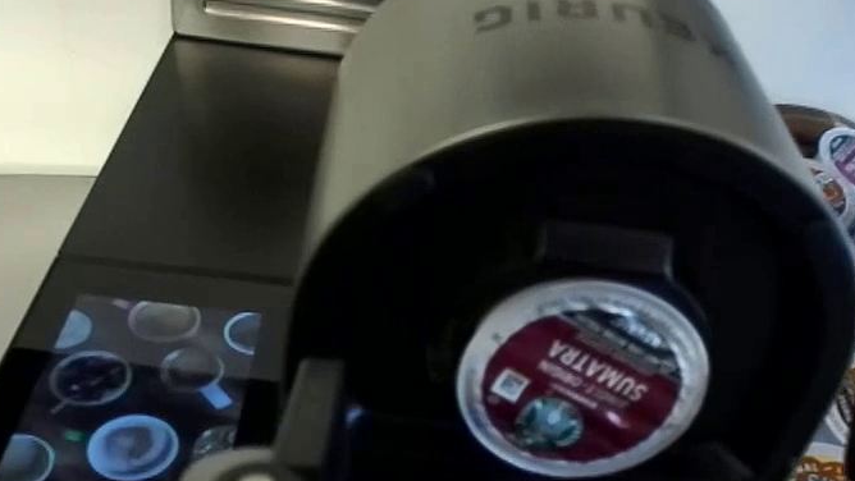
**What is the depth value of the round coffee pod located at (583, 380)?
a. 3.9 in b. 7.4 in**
b

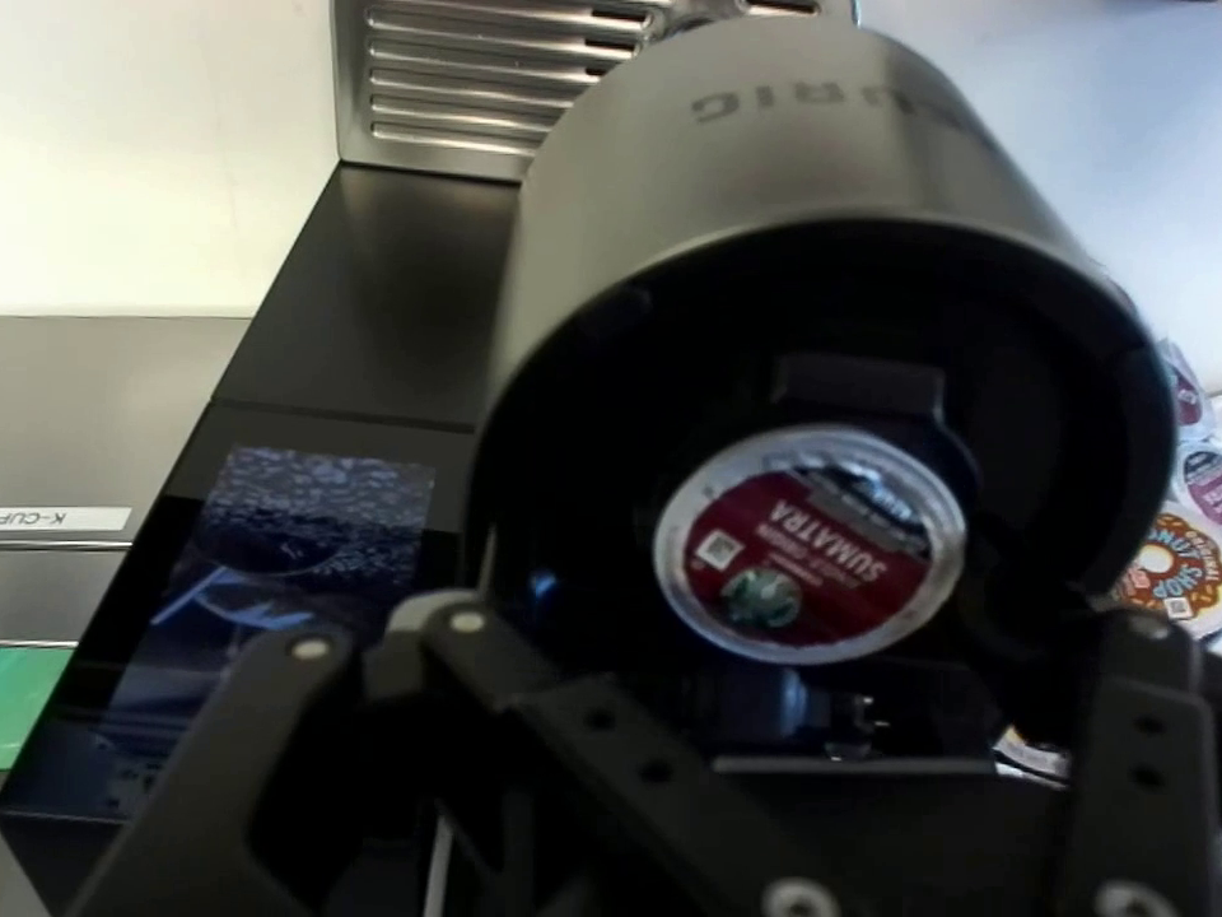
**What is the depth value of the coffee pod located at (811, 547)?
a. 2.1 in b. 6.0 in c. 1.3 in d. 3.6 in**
b

